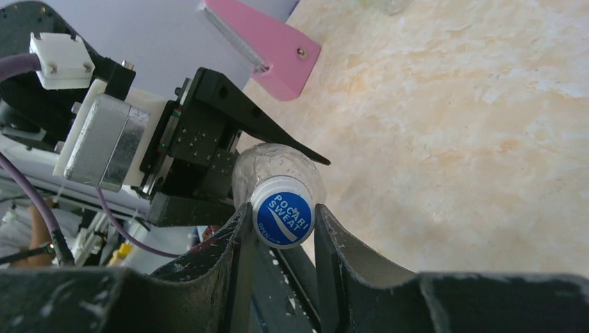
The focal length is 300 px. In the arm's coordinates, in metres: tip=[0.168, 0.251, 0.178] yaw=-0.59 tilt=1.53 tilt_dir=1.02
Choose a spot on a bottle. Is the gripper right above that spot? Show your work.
Bottle: pixel (276, 182)
Going straight down, the gripper lands at: (286, 209)
Offset right in the picture ≈ 0.009 m (measured in the arm's xy plane; from this camera angle, the point appears left of the landing spot)
Offset up in the picture ≈ 0.005 m
Picture right, in the arm's axes = (cos(yaw), sin(yaw)) = (cos(-0.59), sin(-0.59)) = (0.831, -0.556)
Picture up, in the arm's axes = (-sin(yaw), cos(yaw)) = (0.556, 0.831)
Move = offset right × picture right + offset up × picture up = 0.009 × (0.831, -0.556) + 0.005 × (0.556, 0.831) = (0.010, -0.001) m
New position = tip + move = (0.168, 0.251) + (0.010, -0.001) = (0.178, 0.250) m
Distance to move = √(0.010² + (-0.001)²) = 0.010 m
Lined up (within 0.02 m)? 0.010 < 0.02, so yes
